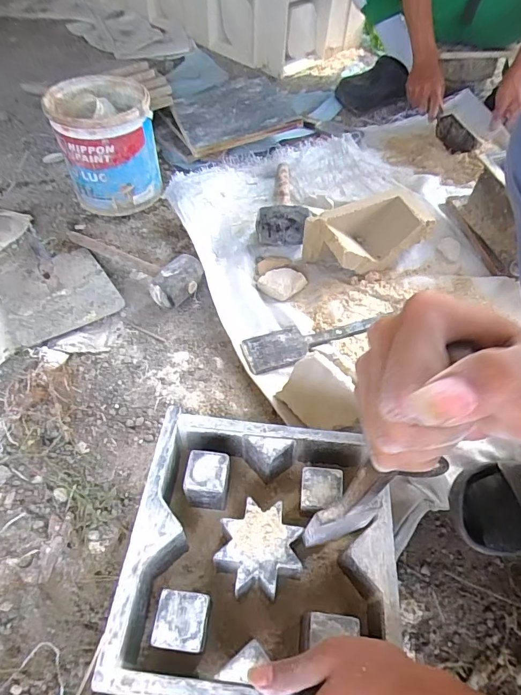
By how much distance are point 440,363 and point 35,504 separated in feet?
1.693

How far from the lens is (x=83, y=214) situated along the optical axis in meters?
0.840

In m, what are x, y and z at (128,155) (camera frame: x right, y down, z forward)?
(-0.235, -0.343, 0.759)

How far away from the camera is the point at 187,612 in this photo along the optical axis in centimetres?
33.4

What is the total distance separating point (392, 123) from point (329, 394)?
0.928 meters

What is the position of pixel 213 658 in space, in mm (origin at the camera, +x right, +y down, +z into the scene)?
(-41, 271, 371)

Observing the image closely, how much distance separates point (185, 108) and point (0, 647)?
99.8 cm

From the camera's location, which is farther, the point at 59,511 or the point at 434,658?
the point at 59,511

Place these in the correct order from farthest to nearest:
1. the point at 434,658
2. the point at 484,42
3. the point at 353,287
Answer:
the point at 484,42, the point at 353,287, the point at 434,658

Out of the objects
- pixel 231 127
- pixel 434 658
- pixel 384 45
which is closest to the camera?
pixel 434 658

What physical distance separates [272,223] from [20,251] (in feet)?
1.523

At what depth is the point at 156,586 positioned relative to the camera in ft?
1.331

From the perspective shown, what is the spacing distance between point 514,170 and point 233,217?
517 mm

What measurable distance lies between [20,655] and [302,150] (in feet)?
3.314

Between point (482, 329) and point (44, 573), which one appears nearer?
point (482, 329)

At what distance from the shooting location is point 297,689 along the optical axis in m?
0.299

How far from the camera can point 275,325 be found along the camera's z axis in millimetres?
699

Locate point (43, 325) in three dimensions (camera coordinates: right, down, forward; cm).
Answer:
(-33.5, -3.4, 65.5)

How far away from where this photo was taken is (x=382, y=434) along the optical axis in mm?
190

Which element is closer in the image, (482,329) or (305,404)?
(482,329)

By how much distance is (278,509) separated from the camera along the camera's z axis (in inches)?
15.27

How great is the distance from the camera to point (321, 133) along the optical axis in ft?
3.460

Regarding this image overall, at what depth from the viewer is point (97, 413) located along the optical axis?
58.6cm
